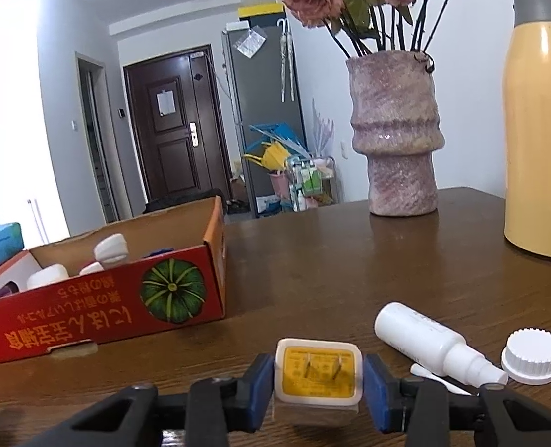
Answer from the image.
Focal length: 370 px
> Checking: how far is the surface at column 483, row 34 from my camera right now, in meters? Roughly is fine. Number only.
0.57
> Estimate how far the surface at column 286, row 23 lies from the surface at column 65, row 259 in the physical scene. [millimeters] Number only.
2869
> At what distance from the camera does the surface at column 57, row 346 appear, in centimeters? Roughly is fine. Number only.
30
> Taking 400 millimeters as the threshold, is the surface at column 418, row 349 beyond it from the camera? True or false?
False.
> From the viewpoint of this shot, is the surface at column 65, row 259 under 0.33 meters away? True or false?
False.
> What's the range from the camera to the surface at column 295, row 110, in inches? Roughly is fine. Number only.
117
